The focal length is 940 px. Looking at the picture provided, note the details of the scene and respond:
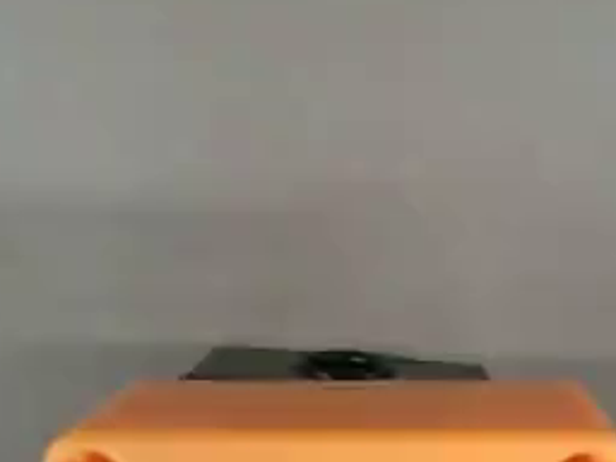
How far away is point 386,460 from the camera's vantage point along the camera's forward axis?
0.12 metres

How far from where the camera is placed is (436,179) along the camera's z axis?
21.8 centimetres

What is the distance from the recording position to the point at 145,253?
0.748 ft

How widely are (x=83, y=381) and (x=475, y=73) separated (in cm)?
11.9

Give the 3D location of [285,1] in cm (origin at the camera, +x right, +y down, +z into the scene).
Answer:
(-0.5, -5.2, 22.0)

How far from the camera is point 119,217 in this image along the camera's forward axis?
0.23 m

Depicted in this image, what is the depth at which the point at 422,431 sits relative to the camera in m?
0.12

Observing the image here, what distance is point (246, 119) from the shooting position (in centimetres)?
22.3

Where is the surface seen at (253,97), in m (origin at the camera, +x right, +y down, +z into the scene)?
(-0.012, -0.030, 0.222)

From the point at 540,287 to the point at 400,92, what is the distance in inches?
2.20

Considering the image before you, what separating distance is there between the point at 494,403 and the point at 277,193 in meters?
0.10

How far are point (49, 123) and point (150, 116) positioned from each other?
24 millimetres

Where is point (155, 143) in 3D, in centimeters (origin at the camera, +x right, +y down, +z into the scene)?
(-3.5, -2.0, 22.6)

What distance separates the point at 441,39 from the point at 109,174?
0.273ft

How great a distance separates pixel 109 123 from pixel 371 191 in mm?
63

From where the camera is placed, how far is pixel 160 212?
0.23 m

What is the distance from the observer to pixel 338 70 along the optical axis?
219 mm

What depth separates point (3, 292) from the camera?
0.23 metres
